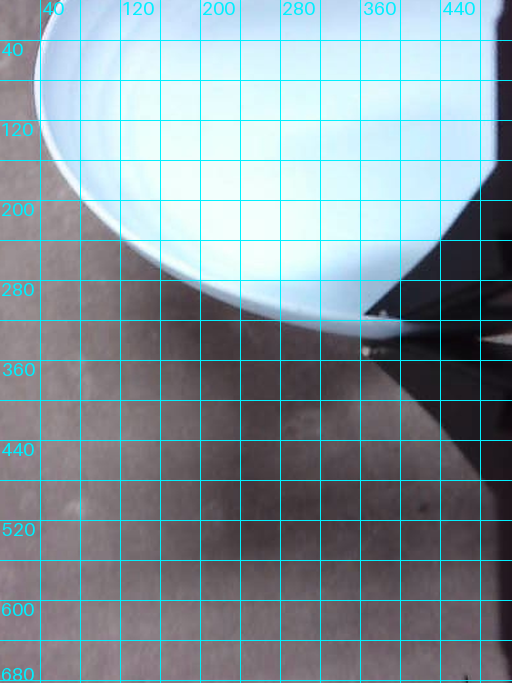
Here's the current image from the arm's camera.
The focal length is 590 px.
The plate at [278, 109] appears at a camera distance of 190mm.
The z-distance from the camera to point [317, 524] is 300mm.
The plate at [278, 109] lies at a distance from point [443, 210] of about 64mm.
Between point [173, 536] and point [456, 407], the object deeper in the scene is point [173, 536].
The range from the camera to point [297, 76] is 196mm.
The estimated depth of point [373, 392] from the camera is 298mm.
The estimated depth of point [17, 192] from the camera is 414mm.
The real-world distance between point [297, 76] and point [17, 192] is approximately 283mm.
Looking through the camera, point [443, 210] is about 166mm away.
